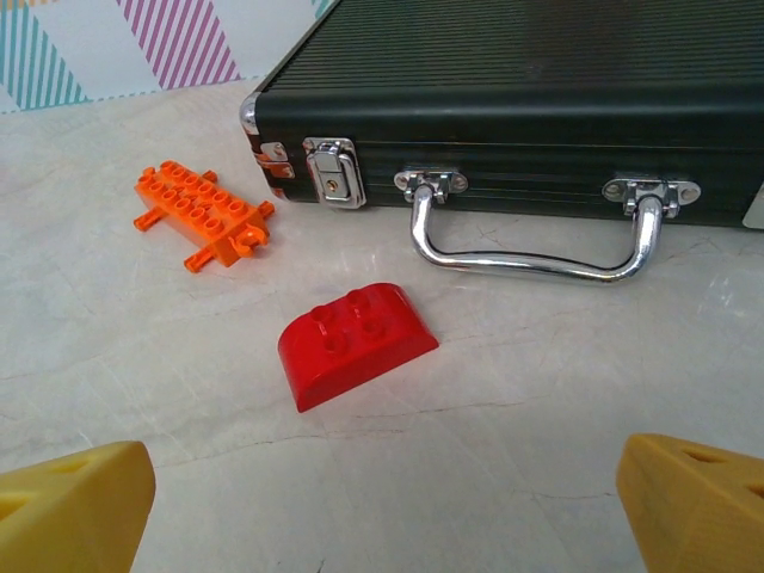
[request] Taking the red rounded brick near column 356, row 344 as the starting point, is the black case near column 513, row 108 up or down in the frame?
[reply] Up
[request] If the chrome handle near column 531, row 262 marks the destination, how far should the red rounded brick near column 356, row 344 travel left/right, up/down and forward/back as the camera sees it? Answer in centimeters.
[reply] Right: 7.6 cm, up: 3.4 cm, forward: 1.9 cm
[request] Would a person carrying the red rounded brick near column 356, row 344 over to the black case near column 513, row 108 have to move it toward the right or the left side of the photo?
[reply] Right
